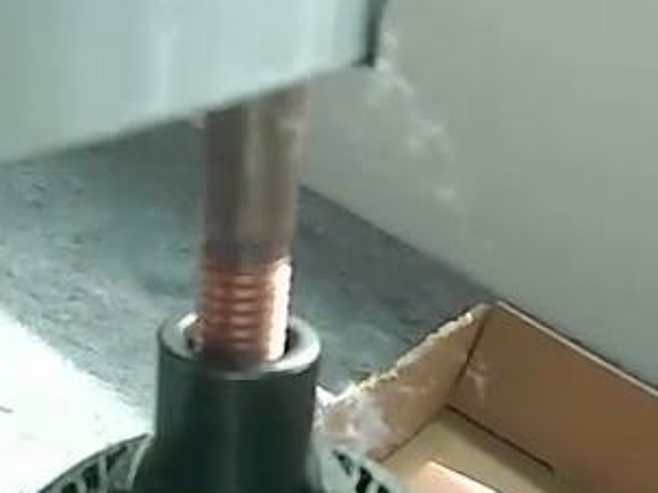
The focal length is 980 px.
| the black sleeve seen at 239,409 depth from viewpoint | 9.8 centimeters. |
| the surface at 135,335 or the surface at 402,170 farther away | The surface at 402,170. |
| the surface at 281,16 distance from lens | 7.0 centimeters. |
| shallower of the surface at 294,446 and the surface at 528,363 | The surface at 294,446. |
